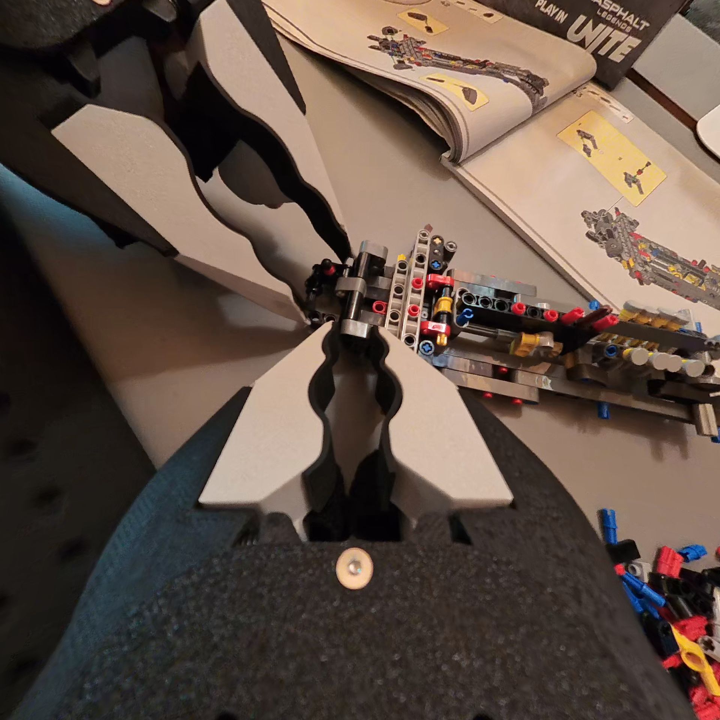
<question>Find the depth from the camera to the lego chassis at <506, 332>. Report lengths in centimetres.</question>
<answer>The image puts the lego chassis at <506, 332> at a depth of 15.8 cm.</answer>
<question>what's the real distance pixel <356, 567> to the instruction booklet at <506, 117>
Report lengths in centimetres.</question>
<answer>The instruction booklet at <506, 117> lies at a distance from pixel <356, 567> of about 28.6 cm.</answer>
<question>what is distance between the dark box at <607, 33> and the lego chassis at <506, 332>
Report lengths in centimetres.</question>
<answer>The segment joining the dark box at <607, 33> and the lego chassis at <506, 332> has a length of 31.2 cm.</answer>
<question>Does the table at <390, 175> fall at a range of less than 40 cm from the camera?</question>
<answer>yep</answer>
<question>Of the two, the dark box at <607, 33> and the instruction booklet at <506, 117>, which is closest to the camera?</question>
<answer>Between the dark box at <607, 33> and the instruction booklet at <506, 117>, the lens is nearest to the instruction booklet.</answer>
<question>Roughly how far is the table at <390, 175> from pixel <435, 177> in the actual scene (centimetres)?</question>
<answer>From the table at <390, 175> to pixel <435, 177> it is 3.3 cm.</answer>
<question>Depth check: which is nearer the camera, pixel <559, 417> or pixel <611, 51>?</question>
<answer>Between pixel <559, 417> and pixel <611, 51>, the one that comes first in depth is pixel <559, 417>.</answer>
